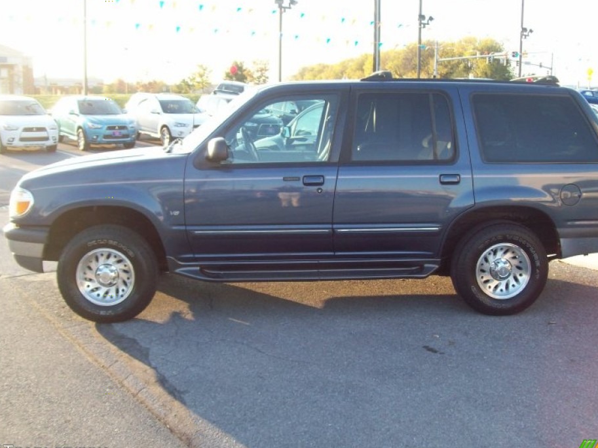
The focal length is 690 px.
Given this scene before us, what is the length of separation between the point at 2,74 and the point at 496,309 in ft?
222

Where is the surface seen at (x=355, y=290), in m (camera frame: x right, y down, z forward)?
(0.55, 0.64, 6.63)

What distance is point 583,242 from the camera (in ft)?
19.2

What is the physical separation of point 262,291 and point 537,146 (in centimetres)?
282

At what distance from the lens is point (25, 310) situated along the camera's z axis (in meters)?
5.99

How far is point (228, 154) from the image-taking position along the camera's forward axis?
556 cm

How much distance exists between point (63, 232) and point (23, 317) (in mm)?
783

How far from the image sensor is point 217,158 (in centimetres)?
540

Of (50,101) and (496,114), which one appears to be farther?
(50,101)

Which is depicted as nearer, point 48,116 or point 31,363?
point 31,363

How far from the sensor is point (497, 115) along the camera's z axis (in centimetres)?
587

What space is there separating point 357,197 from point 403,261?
70cm

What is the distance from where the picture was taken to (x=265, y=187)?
5.52 metres

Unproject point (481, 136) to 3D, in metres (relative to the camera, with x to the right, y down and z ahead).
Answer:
(1.53, -0.74, 5.78)

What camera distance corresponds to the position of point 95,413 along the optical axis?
4051 millimetres

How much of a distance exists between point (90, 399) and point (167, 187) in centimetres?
188

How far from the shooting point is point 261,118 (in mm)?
5734

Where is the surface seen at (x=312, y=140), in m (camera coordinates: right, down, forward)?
(0.11, -0.69, 5.71)

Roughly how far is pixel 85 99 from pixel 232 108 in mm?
18111

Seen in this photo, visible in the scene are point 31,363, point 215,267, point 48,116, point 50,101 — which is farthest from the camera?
point 50,101

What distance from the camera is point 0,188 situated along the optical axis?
1429cm

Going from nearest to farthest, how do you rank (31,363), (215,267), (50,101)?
1. (31,363)
2. (215,267)
3. (50,101)
